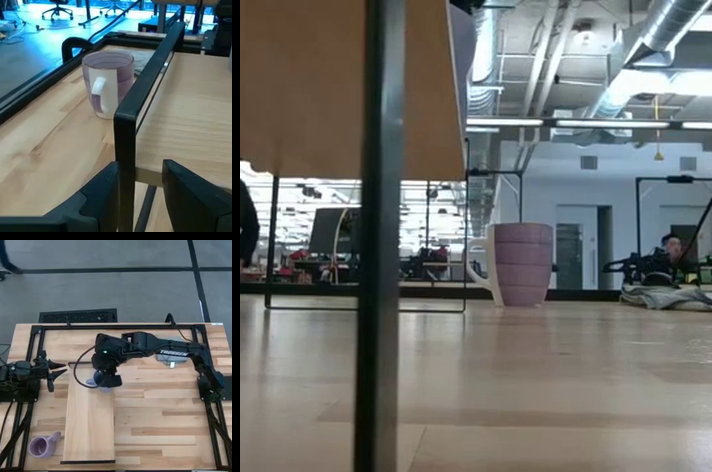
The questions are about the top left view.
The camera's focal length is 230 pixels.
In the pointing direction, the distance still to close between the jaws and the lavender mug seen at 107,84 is 27.1 cm.
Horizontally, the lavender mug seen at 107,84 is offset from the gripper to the left.
